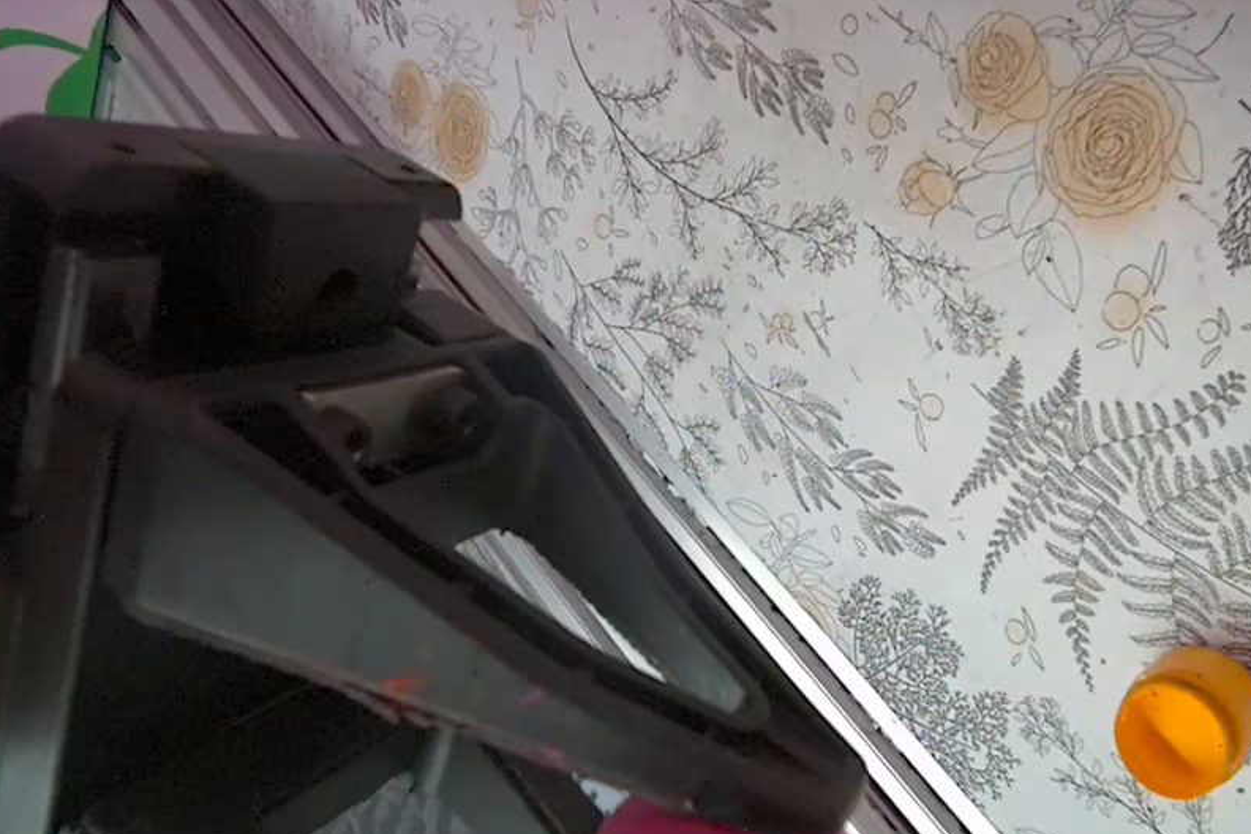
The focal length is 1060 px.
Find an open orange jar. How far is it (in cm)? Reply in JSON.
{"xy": [1187, 721], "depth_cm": 28.5}
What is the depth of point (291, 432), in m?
0.112
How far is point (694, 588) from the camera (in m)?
0.128
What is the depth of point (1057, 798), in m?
0.346
